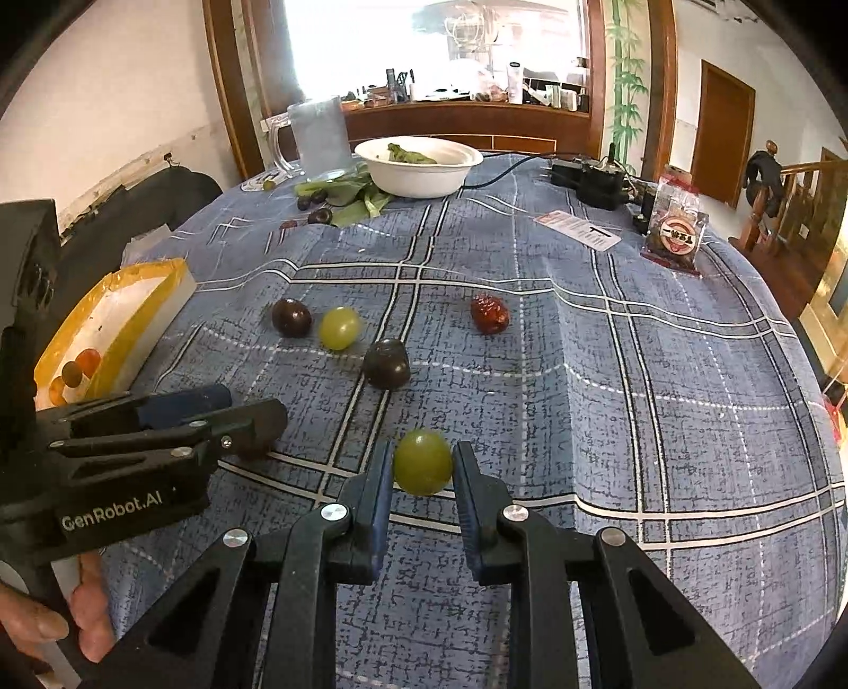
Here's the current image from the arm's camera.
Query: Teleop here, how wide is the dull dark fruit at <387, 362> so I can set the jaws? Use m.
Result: 0.025 m
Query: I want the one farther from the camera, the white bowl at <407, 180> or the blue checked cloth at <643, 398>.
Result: The white bowl
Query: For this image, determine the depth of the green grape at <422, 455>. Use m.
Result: 0.108 m
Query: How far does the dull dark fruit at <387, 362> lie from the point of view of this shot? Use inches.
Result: 6.3 in
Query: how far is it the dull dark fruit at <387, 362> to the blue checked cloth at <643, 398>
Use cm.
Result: 14.1 cm
